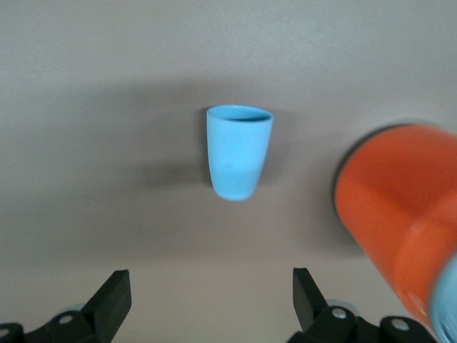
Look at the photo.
I need to move sideways to line up with the light-blue cup near (238, 128), and the move is 0.8 inches to the right.
The in-plane displacement between the gripper axis and the orange can near (395, 185) amounts to 7.0 inches to the right and 1.3 inches up.
In the gripper's camera frame, the direction toward the light-blue cup near (238, 128) is up.
